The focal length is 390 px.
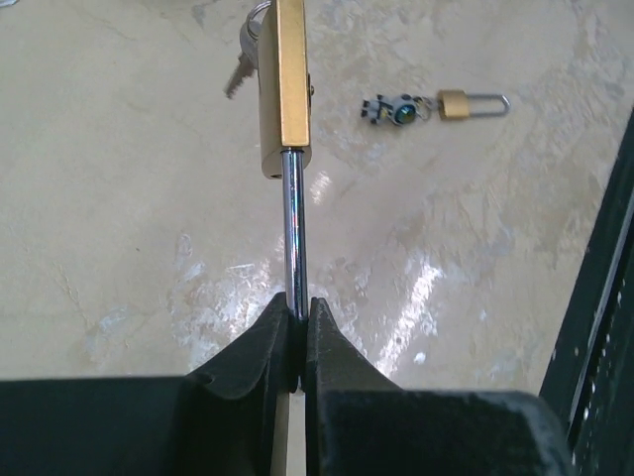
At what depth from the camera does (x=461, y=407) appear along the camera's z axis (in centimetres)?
3.3

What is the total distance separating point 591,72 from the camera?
0.431m

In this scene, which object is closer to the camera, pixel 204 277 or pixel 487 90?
pixel 204 277

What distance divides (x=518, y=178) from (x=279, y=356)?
0.367 metres

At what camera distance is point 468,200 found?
0.370 meters

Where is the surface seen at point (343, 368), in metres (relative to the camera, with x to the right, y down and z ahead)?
(0.004, 0.027, 0.081)

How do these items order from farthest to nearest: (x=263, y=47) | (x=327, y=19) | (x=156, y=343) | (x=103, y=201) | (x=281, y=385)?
(x=327, y=19), (x=103, y=201), (x=156, y=343), (x=263, y=47), (x=281, y=385)

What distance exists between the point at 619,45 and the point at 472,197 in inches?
11.29

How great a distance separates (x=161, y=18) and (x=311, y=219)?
10.02 inches

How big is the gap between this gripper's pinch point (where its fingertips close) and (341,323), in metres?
0.184

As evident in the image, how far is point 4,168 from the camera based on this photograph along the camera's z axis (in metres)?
0.324

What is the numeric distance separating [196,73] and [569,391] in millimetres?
449

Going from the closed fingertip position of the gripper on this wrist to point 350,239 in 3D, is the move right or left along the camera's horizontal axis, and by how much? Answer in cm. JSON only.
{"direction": "right", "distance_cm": 3.2}

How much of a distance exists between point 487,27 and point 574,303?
1.021 feet

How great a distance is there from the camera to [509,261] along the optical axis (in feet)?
1.178

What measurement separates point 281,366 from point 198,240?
0.826ft

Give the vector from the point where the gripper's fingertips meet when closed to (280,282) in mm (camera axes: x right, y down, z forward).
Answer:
(-28, 10, 180)

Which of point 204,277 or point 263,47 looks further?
point 204,277

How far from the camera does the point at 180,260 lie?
0.323 m

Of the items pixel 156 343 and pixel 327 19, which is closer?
pixel 156 343

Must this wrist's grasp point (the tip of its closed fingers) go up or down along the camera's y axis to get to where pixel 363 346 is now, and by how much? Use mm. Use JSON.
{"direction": "down", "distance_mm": 64}

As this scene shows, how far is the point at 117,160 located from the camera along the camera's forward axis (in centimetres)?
33.8

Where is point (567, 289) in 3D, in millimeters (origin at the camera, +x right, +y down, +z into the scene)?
(229, 45, 359)

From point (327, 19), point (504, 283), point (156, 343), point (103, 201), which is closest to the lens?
point (156, 343)

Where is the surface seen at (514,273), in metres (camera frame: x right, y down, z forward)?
(0.178, 0.030, 0.357)

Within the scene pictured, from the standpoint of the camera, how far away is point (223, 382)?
71 mm

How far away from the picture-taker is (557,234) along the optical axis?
373 millimetres
